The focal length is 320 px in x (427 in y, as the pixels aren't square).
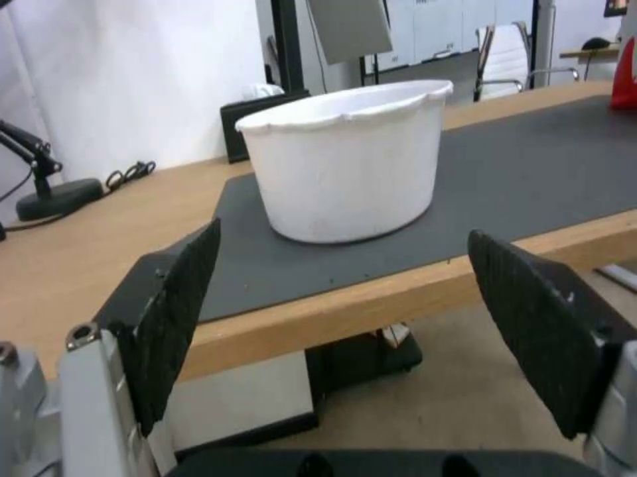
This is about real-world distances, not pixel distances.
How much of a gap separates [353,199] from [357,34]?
1.804m

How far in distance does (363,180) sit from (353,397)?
3.387 ft

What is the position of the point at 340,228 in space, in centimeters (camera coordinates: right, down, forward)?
(2.0, -0.8, 29.7)

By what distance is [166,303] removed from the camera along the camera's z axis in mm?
89

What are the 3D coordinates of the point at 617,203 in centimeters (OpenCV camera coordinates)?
(26.7, -2.3, 28.5)

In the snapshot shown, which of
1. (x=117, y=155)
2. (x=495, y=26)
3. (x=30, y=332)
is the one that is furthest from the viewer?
(x=495, y=26)

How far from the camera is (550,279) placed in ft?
0.286

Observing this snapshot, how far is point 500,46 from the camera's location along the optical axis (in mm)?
2450

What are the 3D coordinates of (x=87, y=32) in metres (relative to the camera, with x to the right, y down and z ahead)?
(-0.537, -0.361, 0.739)

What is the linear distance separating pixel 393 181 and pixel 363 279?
0.075 m

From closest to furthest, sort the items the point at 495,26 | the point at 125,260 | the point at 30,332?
the point at 30,332, the point at 125,260, the point at 495,26

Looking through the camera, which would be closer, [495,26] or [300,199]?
[300,199]

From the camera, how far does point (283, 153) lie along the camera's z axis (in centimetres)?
28.2

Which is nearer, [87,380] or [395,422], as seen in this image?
[87,380]

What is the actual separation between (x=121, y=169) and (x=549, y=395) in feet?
3.120

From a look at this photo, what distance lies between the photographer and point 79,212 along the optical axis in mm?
598

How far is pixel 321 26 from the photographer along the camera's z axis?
6.409 ft

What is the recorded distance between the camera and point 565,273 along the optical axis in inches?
3.52

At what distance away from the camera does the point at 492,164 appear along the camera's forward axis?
416 mm

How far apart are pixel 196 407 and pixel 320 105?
0.924 meters

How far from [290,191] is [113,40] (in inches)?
28.28

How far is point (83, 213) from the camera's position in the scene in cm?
58.4
